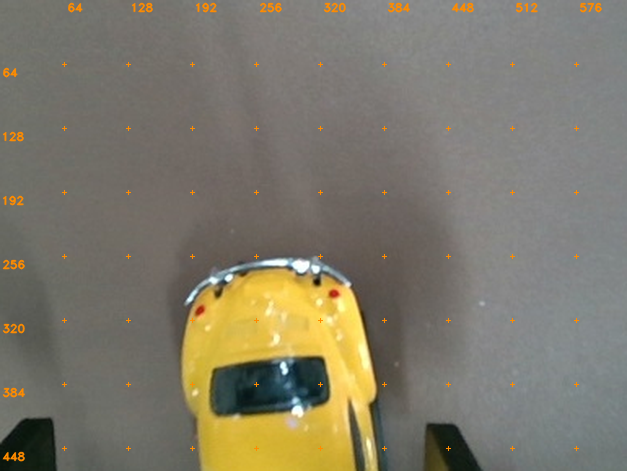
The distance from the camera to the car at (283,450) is 13.6 cm.
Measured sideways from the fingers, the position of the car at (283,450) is 1.0 cm right.
